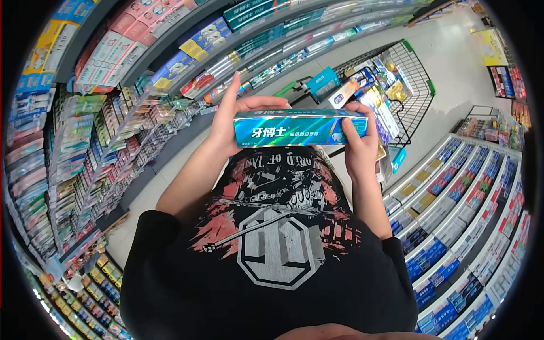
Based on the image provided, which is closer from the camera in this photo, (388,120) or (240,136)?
(240,136)

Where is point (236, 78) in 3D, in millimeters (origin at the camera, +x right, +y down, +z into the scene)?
(-54, -145, 243)

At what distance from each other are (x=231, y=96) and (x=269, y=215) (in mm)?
187

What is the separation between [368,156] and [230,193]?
0.814 feet

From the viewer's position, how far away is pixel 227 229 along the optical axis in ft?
0.661

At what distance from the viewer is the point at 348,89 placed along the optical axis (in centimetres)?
51.0

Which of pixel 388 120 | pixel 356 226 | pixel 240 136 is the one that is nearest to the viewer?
pixel 356 226

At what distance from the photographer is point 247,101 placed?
0.290 meters

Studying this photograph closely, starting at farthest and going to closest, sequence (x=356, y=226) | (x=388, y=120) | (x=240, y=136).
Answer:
(x=388, y=120)
(x=240, y=136)
(x=356, y=226)

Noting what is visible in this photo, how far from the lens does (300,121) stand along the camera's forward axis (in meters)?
0.265

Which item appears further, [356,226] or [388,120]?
[388,120]

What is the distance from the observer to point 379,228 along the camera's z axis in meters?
0.306

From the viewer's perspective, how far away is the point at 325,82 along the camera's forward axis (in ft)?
1.665

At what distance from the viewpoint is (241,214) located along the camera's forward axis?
226 mm

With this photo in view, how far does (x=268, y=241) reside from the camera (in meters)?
0.199

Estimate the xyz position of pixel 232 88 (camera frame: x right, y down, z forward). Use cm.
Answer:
(-6.0, -12.8, 24.5)

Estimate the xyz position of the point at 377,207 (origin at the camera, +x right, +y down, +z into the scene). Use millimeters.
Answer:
(219, 74, 306)

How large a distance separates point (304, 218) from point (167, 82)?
59.8 cm

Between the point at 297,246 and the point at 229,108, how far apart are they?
0.220 m

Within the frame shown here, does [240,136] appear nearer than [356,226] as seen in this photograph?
No

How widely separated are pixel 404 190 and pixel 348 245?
1.654 metres

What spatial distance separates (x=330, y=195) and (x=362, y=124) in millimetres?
141

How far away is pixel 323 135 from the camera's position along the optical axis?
0.920ft
